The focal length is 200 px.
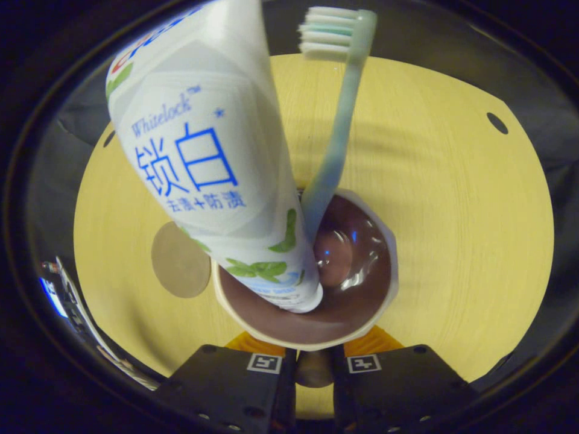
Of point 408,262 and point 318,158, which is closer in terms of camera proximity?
point 408,262

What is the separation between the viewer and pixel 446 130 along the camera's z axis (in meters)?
0.153

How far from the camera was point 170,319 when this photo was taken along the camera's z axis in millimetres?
175

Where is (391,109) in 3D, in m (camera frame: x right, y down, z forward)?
(0.113, -0.147, 0.169)

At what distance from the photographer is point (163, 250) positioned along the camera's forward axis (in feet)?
0.611

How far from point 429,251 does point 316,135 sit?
6.77 inches

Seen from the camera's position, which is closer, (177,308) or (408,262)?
(408,262)

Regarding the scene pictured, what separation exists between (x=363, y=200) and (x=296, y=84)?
0.194 metres

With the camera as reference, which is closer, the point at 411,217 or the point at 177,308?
the point at 411,217

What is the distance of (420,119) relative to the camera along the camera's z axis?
16.1 centimetres

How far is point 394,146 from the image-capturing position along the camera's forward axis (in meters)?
0.163

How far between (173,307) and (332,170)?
25.0 cm

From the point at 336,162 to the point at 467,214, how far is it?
156mm

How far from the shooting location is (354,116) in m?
0.175

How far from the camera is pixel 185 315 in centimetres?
17.2

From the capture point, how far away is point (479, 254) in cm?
12.7

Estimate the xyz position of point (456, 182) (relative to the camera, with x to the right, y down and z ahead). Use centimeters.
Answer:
(17.6, -4.4, 14.4)

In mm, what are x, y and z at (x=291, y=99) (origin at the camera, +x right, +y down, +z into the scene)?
(-4, -160, 191)

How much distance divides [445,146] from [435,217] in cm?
10.0

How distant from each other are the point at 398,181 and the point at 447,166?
0.229ft

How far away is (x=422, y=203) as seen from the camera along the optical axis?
0.150 meters
